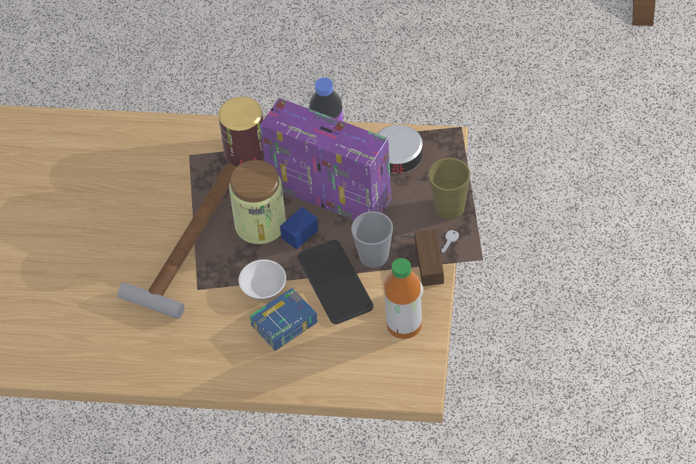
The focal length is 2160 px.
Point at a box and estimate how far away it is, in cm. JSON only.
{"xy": [283, 319], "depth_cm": 346.8}
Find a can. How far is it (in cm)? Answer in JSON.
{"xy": [403, 148], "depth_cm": 365.8}
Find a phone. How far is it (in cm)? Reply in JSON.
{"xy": [335, 281], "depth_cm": 353.3}
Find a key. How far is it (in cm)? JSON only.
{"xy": [450, 239], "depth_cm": 357.8}
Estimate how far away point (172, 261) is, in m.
3.553
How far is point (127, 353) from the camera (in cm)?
348.0
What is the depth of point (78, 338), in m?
3.502
